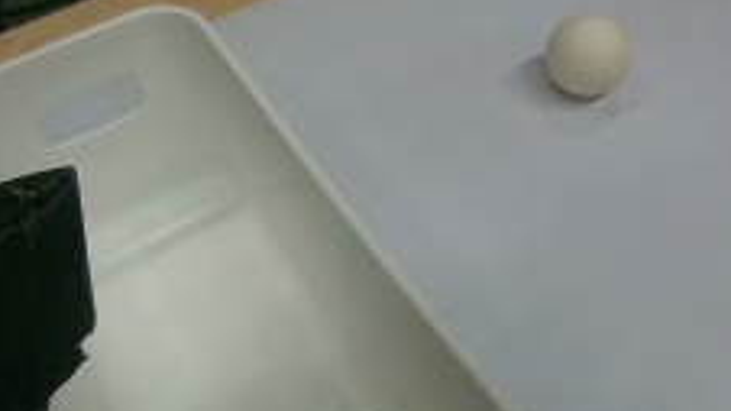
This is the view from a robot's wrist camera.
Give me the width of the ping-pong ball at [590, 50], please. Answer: Approximately 3.8 cm.
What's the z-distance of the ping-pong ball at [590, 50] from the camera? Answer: I'd estimate 32.2 cm.
